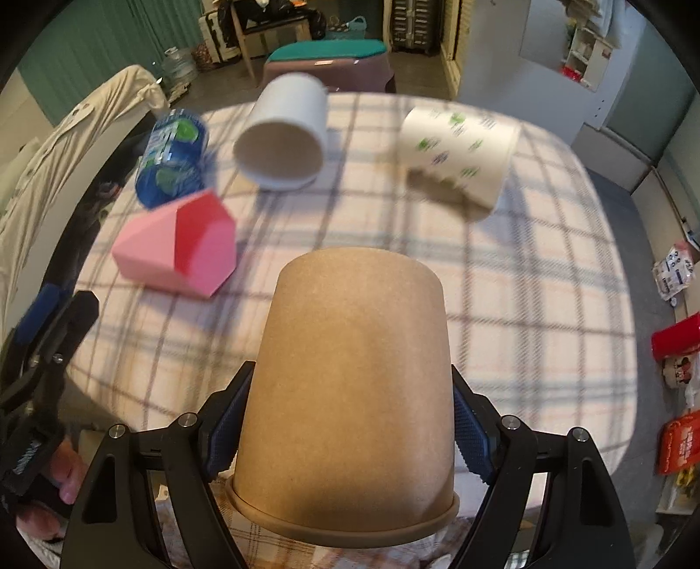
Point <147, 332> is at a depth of 7 inches.
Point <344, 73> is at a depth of 18 inches.
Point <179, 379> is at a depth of 6 inches.
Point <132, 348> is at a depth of 6 inches.
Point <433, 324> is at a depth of 3 inches.
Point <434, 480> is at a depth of 2 inches.
